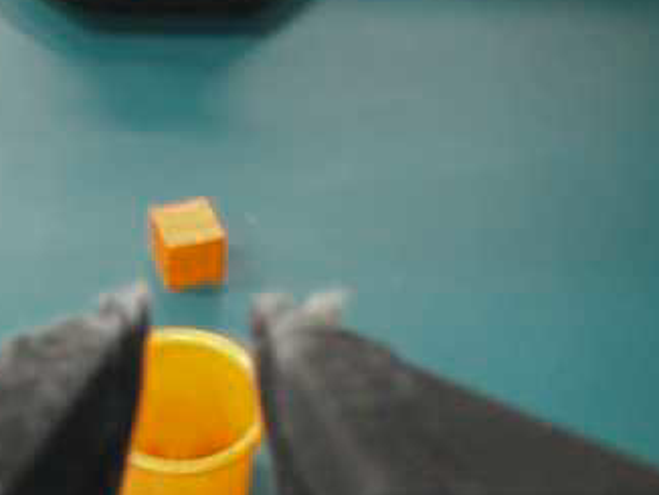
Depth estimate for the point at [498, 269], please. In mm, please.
I'd estimate 569 mm.
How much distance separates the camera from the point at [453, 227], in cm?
About 58.5 cm from the camera.
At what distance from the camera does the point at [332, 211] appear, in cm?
Estimated at 58.2 cm.
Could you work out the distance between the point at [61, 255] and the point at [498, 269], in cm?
About 18.5 cm, straight-line.
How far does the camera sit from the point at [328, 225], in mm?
It's 575 mm away.
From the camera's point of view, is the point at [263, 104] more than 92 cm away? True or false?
false
